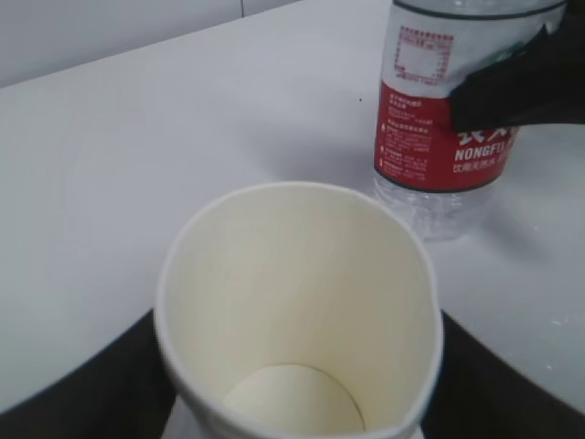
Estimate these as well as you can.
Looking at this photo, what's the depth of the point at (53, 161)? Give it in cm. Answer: 29.1 cm
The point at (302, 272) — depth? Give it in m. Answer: 0.138 m
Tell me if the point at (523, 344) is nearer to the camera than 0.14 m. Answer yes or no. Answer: No
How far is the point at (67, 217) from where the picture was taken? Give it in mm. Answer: 250 mm
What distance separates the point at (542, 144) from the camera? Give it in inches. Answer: 12.6 in
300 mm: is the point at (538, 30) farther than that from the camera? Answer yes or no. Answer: No
